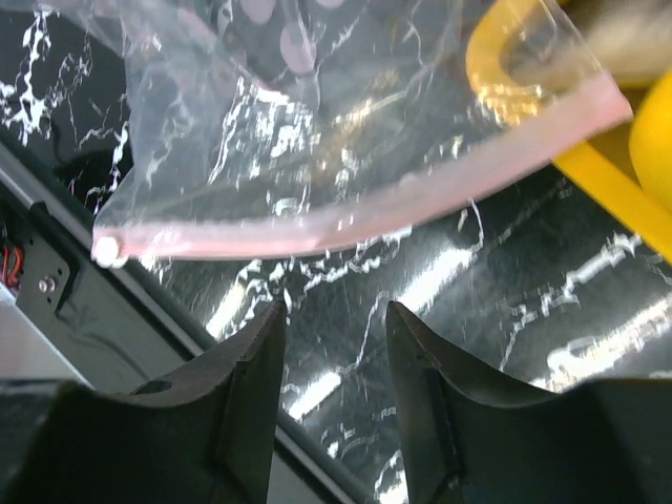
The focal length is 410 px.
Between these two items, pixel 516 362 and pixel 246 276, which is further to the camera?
pixel 246 276

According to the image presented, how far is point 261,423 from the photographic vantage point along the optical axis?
0.103 meters

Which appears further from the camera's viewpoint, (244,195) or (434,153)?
(244,195)

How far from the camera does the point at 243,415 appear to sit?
83 mm

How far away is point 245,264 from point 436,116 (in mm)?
164

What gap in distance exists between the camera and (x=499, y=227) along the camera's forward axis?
8.78 inches

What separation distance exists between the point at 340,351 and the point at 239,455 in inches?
8.15

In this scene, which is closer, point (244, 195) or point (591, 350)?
point (591, 350)

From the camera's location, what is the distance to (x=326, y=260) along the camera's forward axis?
0.270 m

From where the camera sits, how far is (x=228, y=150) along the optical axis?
0.274 metres

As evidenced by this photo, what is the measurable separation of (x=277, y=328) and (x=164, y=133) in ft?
0.735

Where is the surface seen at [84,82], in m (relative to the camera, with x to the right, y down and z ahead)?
(-0.193, -0.131, 0.306)

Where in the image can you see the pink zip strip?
(357, 215)

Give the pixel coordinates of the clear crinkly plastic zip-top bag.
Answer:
(316,137)

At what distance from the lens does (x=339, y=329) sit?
0.920 ft

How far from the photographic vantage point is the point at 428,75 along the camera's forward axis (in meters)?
0.214

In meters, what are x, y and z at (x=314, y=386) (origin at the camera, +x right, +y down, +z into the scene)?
(-0.019, 0.096, 0.303)

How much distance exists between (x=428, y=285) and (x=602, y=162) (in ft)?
0.398

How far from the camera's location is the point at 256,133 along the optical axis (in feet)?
0.863
